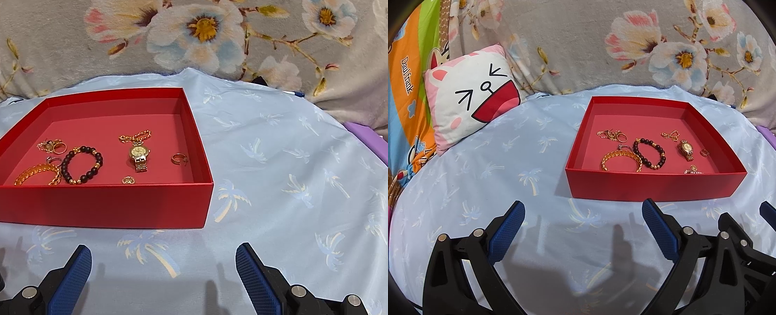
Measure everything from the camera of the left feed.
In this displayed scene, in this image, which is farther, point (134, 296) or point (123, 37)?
point (123, 37)

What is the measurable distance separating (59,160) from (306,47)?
1.868 feet

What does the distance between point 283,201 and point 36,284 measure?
0.240 meters

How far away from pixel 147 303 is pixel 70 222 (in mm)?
95

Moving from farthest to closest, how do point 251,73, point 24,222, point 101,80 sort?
point 251,73
point 101,80
point 24,222

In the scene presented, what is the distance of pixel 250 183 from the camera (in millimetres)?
235

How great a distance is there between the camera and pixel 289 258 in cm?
15.6

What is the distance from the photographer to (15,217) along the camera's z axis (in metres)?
0.143

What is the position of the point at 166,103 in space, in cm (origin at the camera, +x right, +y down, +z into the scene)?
(-4.4, -9.1, 35.4)

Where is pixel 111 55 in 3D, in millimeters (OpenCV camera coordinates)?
(-183, -250, 449)

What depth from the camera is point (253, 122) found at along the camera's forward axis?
35.6 centimetres

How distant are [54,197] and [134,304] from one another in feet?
0.323

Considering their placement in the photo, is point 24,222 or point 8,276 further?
point 24,222

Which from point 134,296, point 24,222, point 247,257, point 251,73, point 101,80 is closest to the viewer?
point 247,257

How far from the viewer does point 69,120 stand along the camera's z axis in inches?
13.13

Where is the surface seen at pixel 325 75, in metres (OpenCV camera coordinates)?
(0.360, -0.233, 0.477)

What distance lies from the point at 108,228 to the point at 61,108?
27.1cm

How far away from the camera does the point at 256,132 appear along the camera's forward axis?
33.1 centimetres

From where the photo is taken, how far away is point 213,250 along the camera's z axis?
158 mm

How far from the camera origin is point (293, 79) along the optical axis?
1.652ft

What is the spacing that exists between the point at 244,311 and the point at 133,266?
8.7 centimetres

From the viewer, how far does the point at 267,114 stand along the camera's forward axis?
0.382m

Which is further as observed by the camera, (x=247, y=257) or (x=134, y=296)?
(x=134, y=296)
